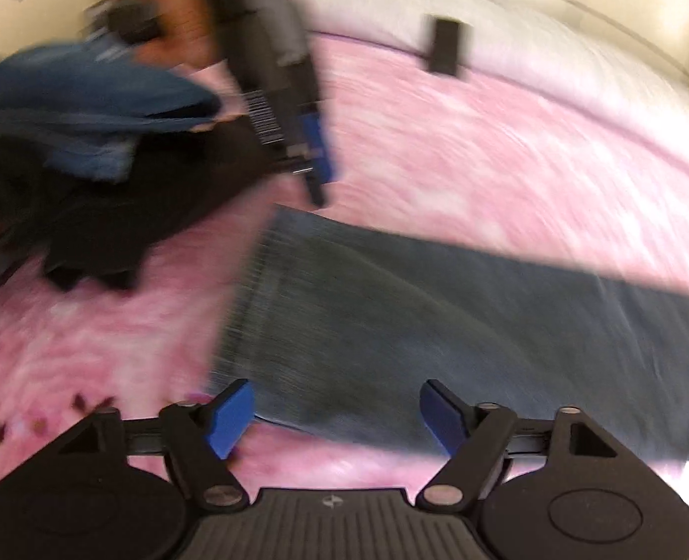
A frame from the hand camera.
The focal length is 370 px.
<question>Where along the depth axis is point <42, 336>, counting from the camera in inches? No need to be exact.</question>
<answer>7 in</answer>
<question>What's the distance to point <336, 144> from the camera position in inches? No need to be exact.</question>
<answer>15 in</answer>
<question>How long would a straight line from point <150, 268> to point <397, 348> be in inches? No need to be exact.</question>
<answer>7 in</answer>
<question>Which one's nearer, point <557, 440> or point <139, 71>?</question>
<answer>Point <557, 440></answer>
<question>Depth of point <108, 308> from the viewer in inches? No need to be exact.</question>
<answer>8 in</answer>
